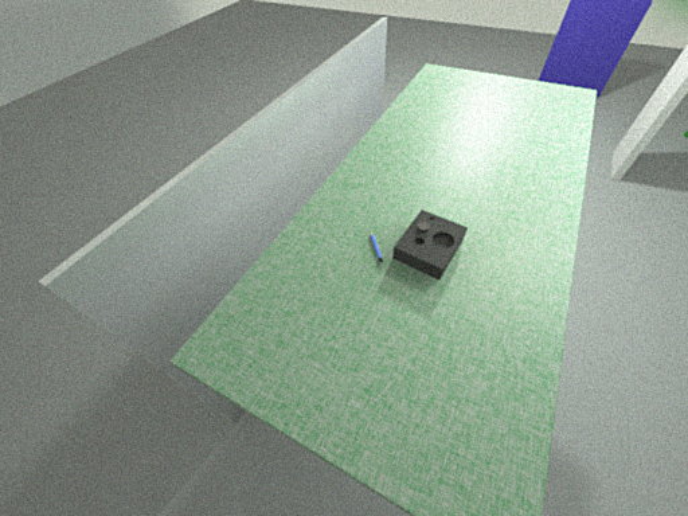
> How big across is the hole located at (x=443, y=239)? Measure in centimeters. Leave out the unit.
5
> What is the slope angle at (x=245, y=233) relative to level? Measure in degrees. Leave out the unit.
90
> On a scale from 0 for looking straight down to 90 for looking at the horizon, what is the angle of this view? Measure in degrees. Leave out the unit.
38
